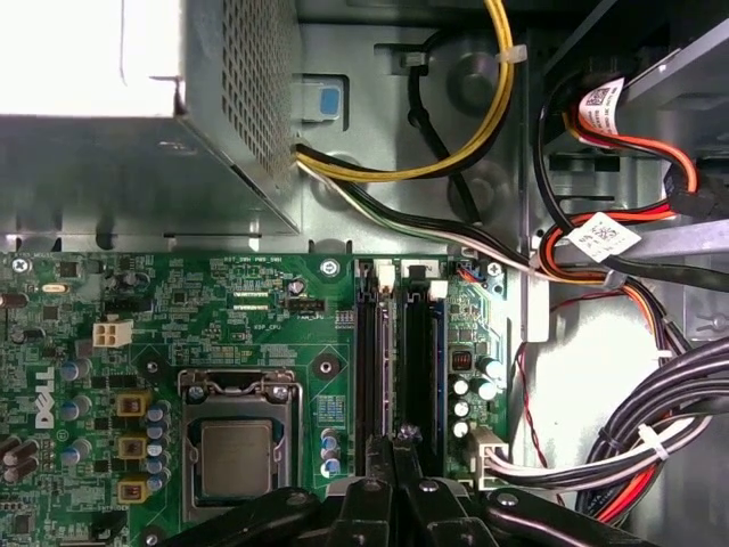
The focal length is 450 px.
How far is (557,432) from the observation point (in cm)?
21.6

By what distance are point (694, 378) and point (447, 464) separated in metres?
0.096

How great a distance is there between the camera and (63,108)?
0.056 meters

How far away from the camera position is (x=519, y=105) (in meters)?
0.210

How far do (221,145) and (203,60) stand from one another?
14mm

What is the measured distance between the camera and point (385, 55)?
0.690 ft

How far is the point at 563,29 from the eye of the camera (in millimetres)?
205

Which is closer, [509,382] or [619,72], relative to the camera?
[619,72]

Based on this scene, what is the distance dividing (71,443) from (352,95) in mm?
199

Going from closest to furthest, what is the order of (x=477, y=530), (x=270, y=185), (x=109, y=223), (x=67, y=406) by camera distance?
(x=477, y=530)
(x=270, y=185)
(x=109, y=223)
(x=67, y=406)

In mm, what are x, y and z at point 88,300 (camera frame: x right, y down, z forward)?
(-119, 9, 194)

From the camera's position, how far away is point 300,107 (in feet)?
0.653

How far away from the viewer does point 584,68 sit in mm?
142

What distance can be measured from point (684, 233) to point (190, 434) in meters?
0.188

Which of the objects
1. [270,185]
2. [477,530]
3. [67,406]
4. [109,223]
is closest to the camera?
[477,530]

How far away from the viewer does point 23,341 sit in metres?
0.189

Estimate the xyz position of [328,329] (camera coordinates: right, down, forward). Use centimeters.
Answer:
(-1.5, 2.2, 19.8)

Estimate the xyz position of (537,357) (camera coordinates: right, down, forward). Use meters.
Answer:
(0.083, 0.037, 0.216)

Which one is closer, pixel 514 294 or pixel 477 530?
pixel 477 530

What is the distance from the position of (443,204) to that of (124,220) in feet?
0.436

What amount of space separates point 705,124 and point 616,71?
54 mm

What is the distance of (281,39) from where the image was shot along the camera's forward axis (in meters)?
0.144

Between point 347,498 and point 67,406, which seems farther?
point 67,406
